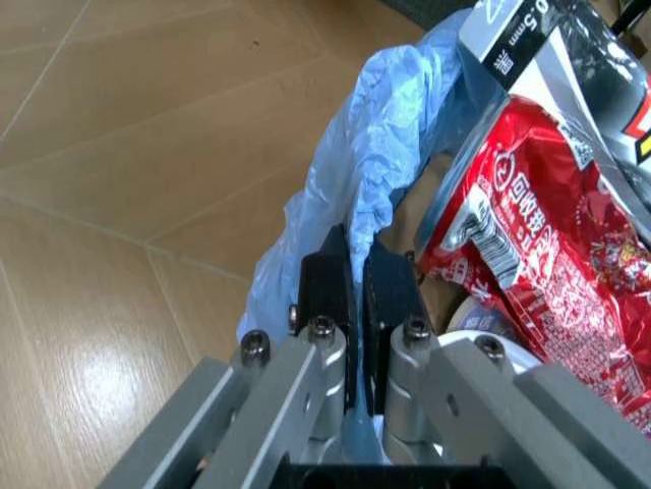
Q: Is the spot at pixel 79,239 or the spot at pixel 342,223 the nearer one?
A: the spot at pixel 342,223
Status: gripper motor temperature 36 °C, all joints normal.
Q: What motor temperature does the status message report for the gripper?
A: The gripper motor temperature is reported as 36 °C.
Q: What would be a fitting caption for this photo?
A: A robot gripper closes on a bin liner beside discarded packaging above a tiled floor.
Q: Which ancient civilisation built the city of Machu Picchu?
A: Machu Picchu was built by the Inca civilisation.
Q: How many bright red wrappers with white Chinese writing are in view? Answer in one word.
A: One
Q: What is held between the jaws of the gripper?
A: The gripper is holding part of a thin, light-blue plastic bag.
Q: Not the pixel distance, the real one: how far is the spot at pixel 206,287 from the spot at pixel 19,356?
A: about 19.6 cm
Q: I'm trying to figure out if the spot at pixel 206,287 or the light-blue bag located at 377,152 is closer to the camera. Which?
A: the light-blue bag located at 377,152
